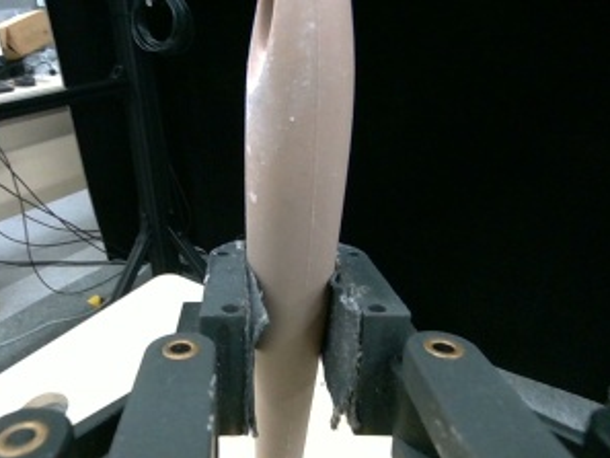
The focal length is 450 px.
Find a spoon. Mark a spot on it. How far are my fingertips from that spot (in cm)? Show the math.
Where the fingertips would meet: pixel (286, 276), depth ~ 11.4 cm
Spoon: pixel (296, 206), depth ~ 8.4 cm
Ahead = object depth - fingertip depth = 8.4 - 11.4 = -3.0 cm
Right of the fingertips ~ -0.1 cm
Down from the fingertips ~ -1.5 cm
Total distance = sqrt(ahead**2 + right**2 + down**2) = sqrt((-3.0)**2 + (-0.1)**2 + (-1.5)**2) = 3.4 cm
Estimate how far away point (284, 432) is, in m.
0.12
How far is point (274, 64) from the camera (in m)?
0.07
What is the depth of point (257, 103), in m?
0.08
